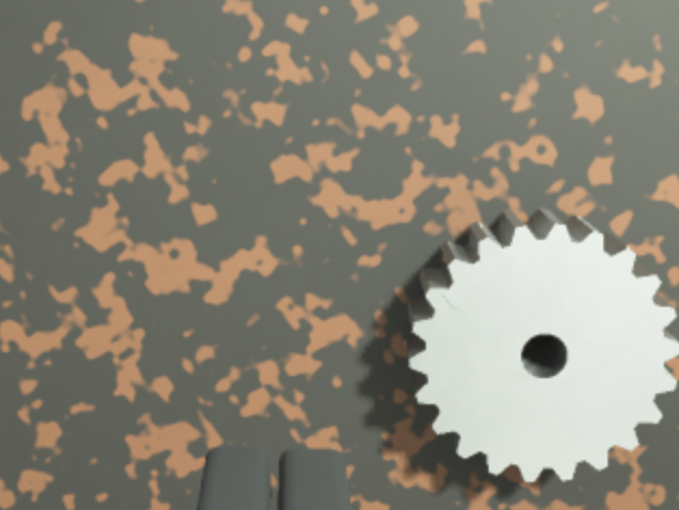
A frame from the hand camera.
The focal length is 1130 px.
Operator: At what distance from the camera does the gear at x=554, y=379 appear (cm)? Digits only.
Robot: 20.3
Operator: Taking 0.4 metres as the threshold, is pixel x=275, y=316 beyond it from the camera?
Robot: No.
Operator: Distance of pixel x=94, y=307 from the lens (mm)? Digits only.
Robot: 219
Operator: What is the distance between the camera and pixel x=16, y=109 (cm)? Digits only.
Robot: 21.2
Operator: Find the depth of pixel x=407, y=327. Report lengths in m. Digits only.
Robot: 0.220
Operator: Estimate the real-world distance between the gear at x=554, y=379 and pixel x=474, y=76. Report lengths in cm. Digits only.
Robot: 5.7
